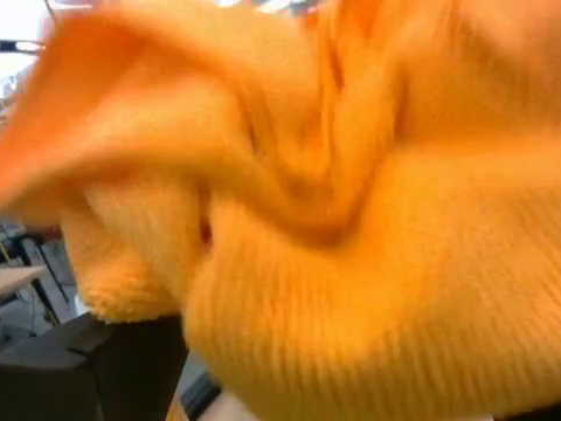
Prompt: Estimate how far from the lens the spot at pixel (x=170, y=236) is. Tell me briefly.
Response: The estimated depth of the spot at pixel (x=170, y=236) from the camera is 6.1 cm.

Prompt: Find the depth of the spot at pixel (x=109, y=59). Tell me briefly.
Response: Along the camera's viewing axis, the spot at pixel (x=109, y=59) is 7.0 cm out.

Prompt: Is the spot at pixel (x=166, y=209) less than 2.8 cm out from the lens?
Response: Nope

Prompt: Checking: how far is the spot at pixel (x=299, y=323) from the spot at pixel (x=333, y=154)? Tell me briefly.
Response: distance from the spot at pixel (x=299, y=323) to the spot at pixel (x=333, y=154) is roughly 2.8 cm

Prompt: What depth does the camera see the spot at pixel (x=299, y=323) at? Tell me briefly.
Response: The camera sees the spot at pixel (x=299, y=323) at a depth of 5.6 cm.

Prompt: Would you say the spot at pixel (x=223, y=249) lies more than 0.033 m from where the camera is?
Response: Yep

